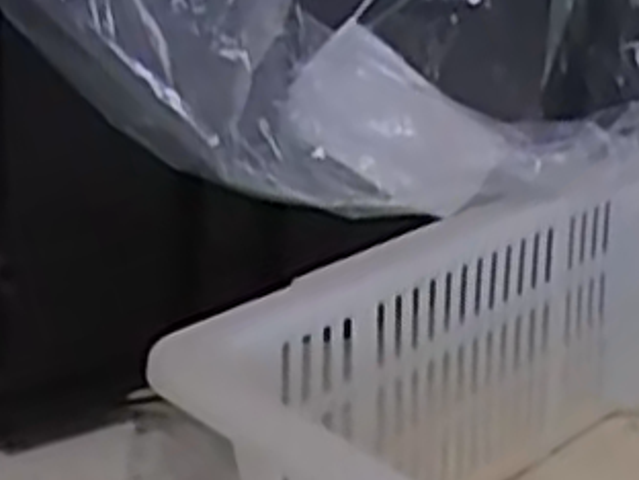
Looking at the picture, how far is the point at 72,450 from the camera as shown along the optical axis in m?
0.657

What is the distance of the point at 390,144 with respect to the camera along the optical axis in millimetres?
630

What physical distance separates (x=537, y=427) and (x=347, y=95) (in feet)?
0.639

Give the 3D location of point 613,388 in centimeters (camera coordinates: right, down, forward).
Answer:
(16.0, 8.1, 71.2)

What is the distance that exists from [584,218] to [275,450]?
294 millimetres

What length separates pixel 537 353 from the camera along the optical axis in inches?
25.85

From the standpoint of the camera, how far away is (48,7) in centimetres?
52.9

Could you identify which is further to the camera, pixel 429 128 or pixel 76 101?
pixel 429 128

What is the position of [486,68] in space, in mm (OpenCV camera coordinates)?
(88, -90, 688)

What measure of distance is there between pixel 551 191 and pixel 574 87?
98 mm

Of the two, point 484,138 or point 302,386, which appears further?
point 484,138

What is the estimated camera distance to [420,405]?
0.588 metres

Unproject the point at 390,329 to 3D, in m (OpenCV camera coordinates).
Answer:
(0.030, 0.037, 0.550)

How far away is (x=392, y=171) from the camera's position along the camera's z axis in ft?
2.054

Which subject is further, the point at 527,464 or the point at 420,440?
the point at 527,464

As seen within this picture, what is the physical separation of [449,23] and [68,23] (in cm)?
22.7

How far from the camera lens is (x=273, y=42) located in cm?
60.6

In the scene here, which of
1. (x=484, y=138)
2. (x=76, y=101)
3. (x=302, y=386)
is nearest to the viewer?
(x=302, y=386)

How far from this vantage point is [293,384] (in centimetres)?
51.8

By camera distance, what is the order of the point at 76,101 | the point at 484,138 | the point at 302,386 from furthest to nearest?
the point at 484,138 → the point at 76,101 → the point at 302,386

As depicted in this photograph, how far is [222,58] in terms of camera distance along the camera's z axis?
56.8cm

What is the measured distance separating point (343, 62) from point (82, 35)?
0.498 feet
